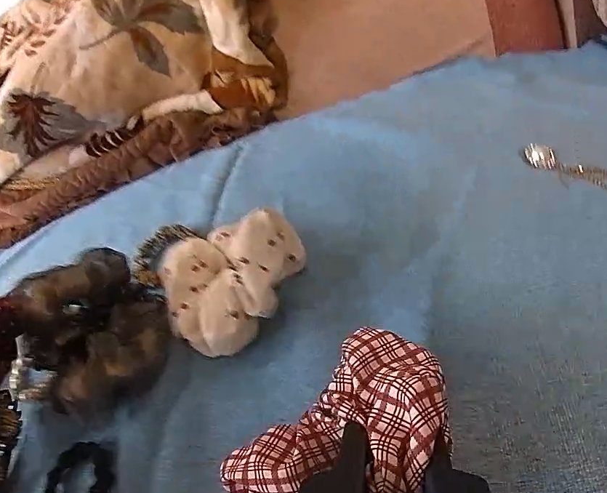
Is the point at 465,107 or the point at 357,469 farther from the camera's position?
the point at 465,107

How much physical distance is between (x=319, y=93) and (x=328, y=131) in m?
0.12

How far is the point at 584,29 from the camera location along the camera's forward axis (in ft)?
1.42

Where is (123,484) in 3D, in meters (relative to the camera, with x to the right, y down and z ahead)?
(-0.095, 0.111, 0.185)

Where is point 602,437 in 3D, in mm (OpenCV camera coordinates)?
(105, 66, 122)

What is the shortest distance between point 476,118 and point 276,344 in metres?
0.25

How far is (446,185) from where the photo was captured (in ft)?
0.90

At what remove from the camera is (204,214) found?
363 mm

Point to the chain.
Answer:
(584,174)

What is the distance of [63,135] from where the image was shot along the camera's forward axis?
476 millimetres

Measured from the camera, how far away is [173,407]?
0.704 ft

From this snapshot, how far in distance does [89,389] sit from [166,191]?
0.26 m

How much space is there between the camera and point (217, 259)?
0.25 metres

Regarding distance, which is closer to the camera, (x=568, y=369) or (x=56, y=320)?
(x=568, y=369)

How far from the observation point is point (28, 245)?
514 millimetres

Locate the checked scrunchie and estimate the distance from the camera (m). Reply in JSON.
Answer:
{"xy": [395, 400], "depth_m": 0.114}

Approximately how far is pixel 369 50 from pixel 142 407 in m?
0.43

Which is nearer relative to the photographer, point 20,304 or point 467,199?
point 20,304

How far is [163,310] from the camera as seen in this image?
257 millimetres
